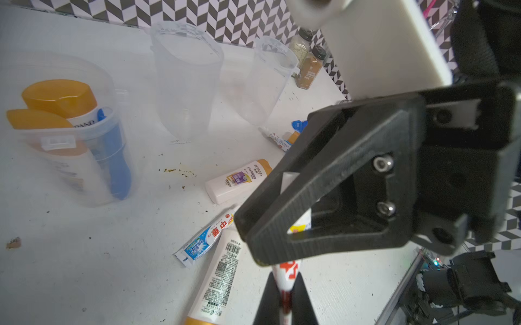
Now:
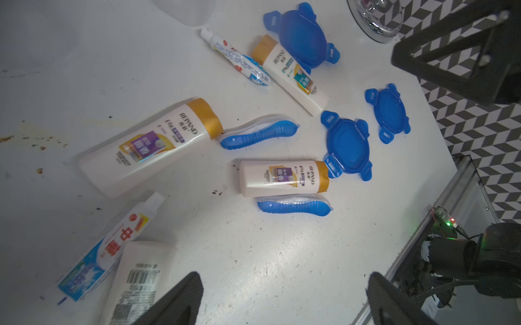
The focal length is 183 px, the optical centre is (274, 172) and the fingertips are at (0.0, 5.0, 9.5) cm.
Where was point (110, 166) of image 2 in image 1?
[222, 185]
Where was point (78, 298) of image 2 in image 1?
[195, 258]
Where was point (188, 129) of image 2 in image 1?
[258, 172]
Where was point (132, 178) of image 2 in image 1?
[231, 193]
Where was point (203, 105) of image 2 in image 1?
[265, 162]
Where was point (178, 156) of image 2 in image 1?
[252, 187]
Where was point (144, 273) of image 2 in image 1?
[234, 246]
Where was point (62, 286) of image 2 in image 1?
[187, 250]
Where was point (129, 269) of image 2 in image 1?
[227, 242]
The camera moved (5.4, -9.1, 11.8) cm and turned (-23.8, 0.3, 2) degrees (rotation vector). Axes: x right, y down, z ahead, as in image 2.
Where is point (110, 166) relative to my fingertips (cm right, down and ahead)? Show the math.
Match in image 1: (222, 185)
Lens distortion: small
With the camera's turn undone = (222, 185) rotated by (23.8, -0.3, -2) degrees = (217, 108)
Shift in x = 217 - 110 = 107 px
Pixels from centre = 217 - 274 = -57 px
Depth = (focal length · move right - pixels from centre · move ahead) / shift = (183 · 5.4 - (-57) · 11.8) / 107 = (988.2 - (-672.6)) / 107 = 1660.8 / 107 = 15.5 cm
Right of the camera ≈ -14.1 cm
Down from the camera ≈ -0.5 cm
From the fingertips = (right, down, depth) - fingertips = (-14.1, -0.5, 15.5) - (0.0, 5.0, 9.5) = (-14.1, -5.5, 6.0) cm
Would the fingertips close on that exact spot? no
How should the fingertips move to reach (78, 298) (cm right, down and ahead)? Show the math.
Match in image 1: (195, 258)
Lens distortion: small
With the camera's turn undone = (195, 258) rotated by (23.8, -0.3, -2) degrees = (203, 179)
Shift in x = 203 - 78 = 125 px
Pixels from centre = 203 - 274 = -71 px
Depth = (focal length · move right - pixels from centre · move ahead) / shift = (183 · 5.4 - (-71) · 11.8) / 125 = (988.2 - (-837.8)) / 125 = 1826 / 125 = 14.6 cm
Right of the camera ≈ -15.8 cm
Down from the camera ≈ 9.4 cm
From the fingertips = (right, down, depth) - fingertips = (-15.8, 9.4, 14.6) - (0.0, 5.0, 9.5) = (-15.8, 4.4, 5.1) cm
Would the fingertips close on that exact spot? no
